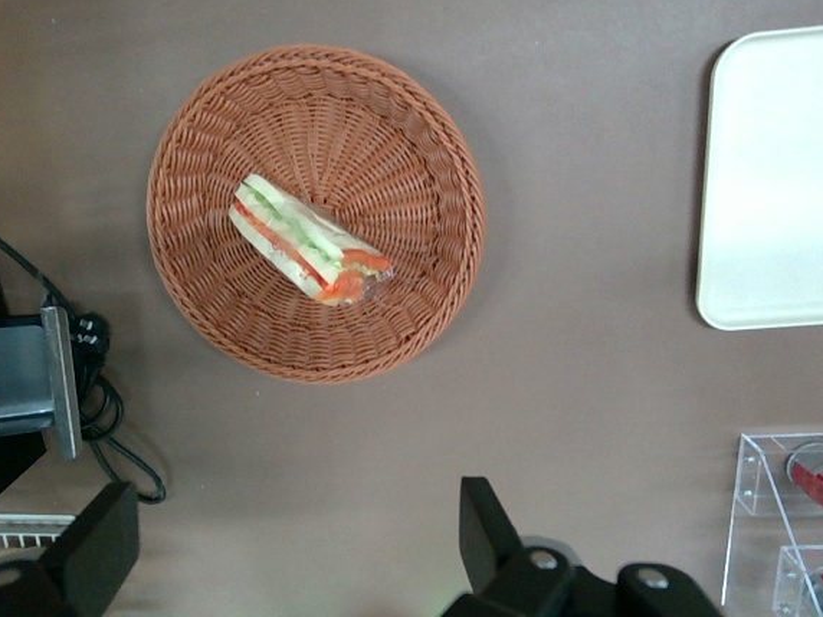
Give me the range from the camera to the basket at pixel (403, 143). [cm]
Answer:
Approx. 48.8 cm
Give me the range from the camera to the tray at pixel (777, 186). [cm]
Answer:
Approx. 49.0 cm
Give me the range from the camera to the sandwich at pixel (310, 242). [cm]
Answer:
Approx. 46.5 cm
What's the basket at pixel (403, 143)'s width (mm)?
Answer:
Approx. 290 mm
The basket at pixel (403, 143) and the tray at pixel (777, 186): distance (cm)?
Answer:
Approx. 33.3 cm
